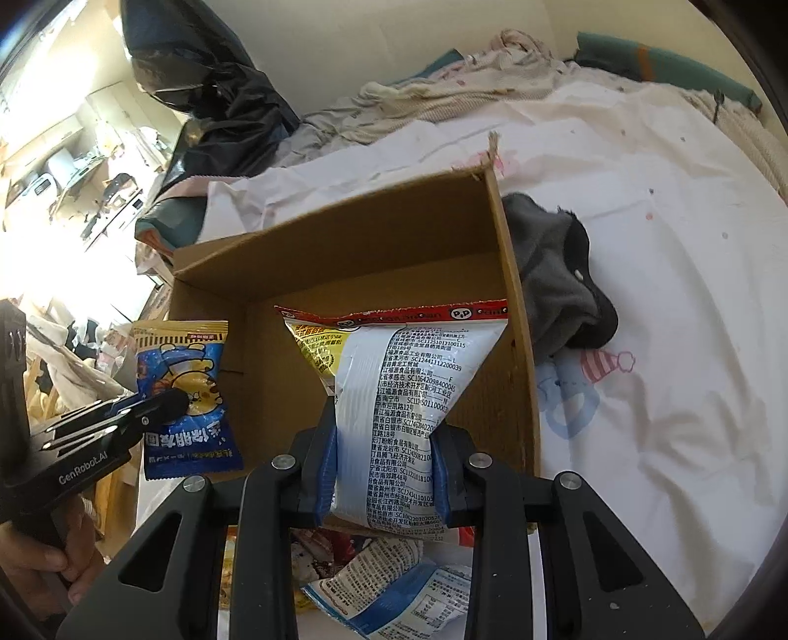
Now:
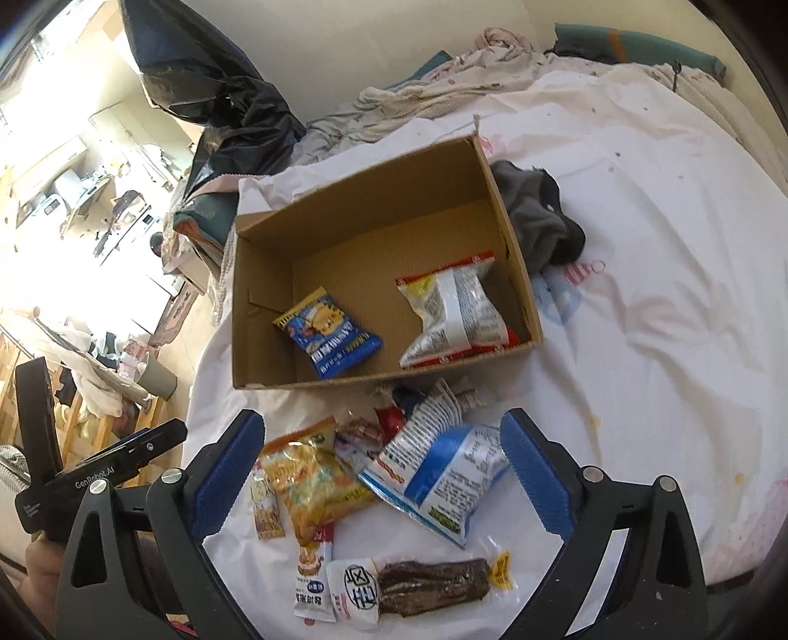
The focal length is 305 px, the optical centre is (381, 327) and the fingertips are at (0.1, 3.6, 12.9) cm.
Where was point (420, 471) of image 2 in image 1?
[364, 614]
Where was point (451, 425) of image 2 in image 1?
[407, 569]
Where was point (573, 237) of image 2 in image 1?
[603, 323]
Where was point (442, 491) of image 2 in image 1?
[386, 634]
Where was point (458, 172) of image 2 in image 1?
[463, 213]
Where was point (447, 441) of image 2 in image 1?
[397, 596]
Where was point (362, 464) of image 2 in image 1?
[307, 576]
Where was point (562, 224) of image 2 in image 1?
[592, 304]
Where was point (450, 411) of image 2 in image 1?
[407, 555]
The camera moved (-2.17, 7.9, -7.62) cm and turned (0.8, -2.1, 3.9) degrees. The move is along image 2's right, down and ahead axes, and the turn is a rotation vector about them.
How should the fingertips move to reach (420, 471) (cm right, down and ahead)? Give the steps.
Same point in image 1: (364, 614)
Lens distortion: too large to triangulate
Depth by eye ≈ 19.9 cm
Right of the camera ≈ 2.8 cm
Down from the camera ≈ 10.3 cm
From the fingertips = (right, down, depth) - fingertips = (2.8, 10.3, 19.9) - (0.1, 3.6, 12.9) = (2.7, 6.7, 7.0) cm
Between the fingers? no
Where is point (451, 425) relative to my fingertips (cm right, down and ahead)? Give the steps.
Same point in image 1: (407, 569)
Lens distortion: too large to triangulate
Depth by eye ≈ 22.1 cm
Right of the camera ≈ 5.4 cm
Down from the camera ≈ 7.5 cm
From the fingertips = (right, down, depth) - fingertips = (5.4, 7.5, 22.1) - (0.1, 3.6, 12.9) = (5.3, 3.9, 9.2) cm
Between the fingers? no
